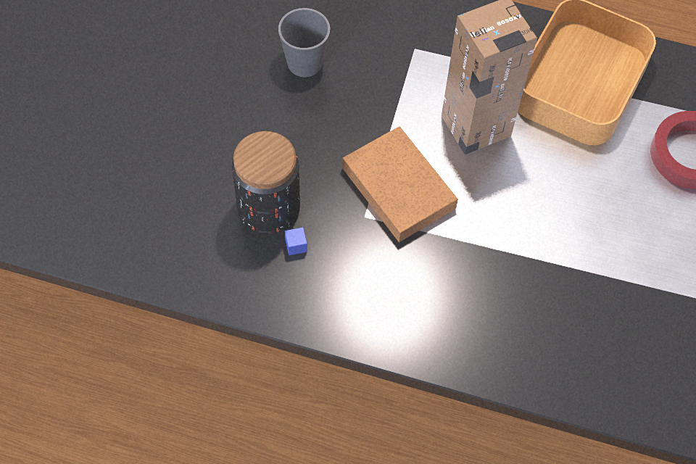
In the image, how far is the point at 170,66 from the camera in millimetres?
1625

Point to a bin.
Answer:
[585,71]

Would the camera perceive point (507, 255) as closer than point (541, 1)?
Yes

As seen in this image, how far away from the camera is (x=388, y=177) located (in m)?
1.517

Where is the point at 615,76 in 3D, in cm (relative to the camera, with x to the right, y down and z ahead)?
(36.9, -21.4, 162.7)

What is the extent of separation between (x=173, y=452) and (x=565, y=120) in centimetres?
102.9

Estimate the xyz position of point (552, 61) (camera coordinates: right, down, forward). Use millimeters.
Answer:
(284, -237, 1637)

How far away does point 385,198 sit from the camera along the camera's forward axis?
4.930 ft

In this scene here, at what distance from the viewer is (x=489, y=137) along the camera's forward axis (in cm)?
155.4

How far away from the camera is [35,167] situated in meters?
1.546

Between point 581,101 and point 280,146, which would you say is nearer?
point 280,146

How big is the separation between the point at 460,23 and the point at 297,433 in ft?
3.393

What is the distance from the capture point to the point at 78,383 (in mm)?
2235

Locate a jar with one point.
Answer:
(266,182)

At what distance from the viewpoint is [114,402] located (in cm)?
221.9

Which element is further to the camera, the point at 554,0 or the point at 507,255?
the point at 554,0

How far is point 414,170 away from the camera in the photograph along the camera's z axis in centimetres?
152.3

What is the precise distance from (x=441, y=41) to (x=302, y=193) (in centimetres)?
31.1

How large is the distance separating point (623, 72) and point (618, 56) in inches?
1.03
